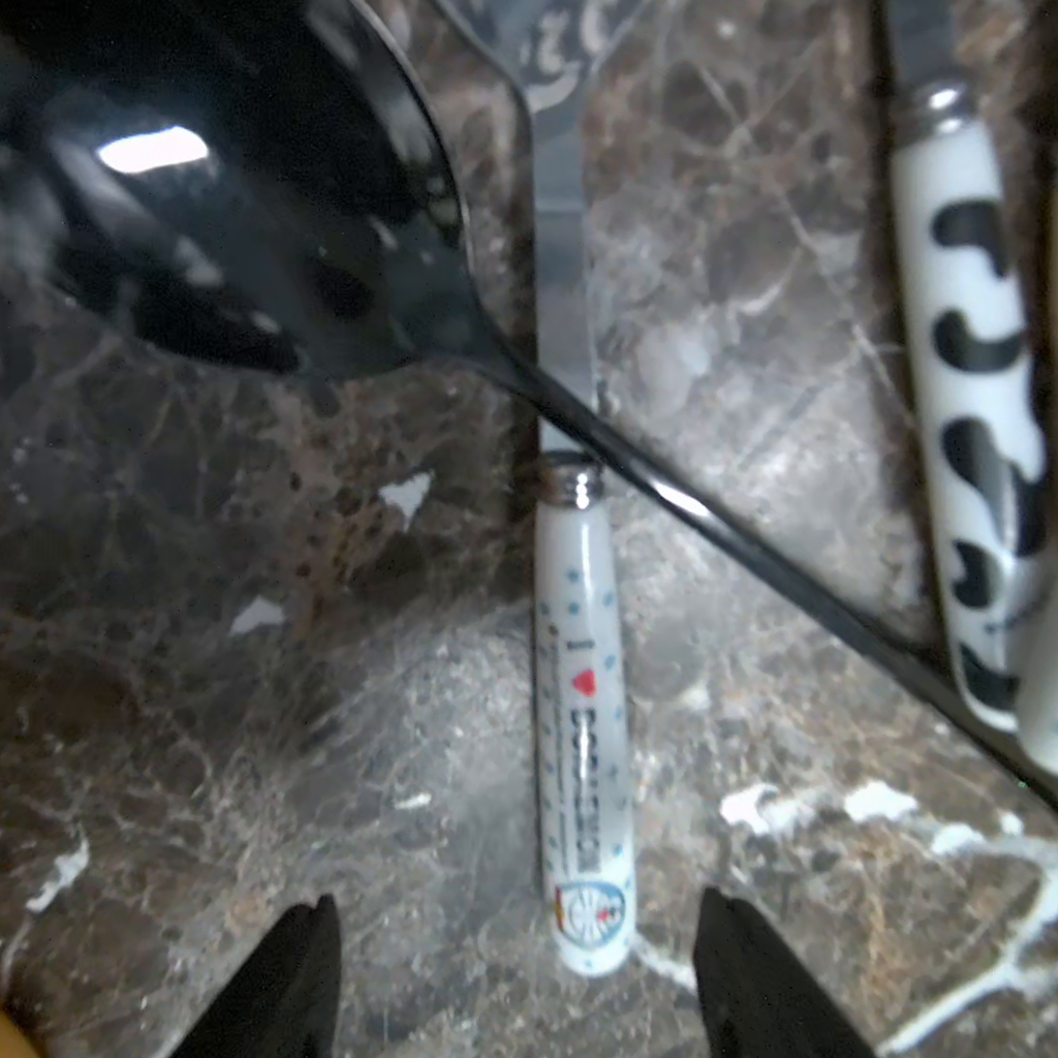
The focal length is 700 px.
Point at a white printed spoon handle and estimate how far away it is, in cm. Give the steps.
Pixel: (954, 258)
Endpoints: (942, 132), (1015, 693)
Apparent size = √((1015 - 942)² + (693 - 132)²) = 566 px
True size ≈ 7.3 cm
Distance from the camera = focal length · true size / apparent size = 700 · 7.3 / 566 = 9.0 cm
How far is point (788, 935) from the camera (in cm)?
13.8
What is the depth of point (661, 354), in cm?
9.4
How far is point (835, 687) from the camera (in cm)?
11.7
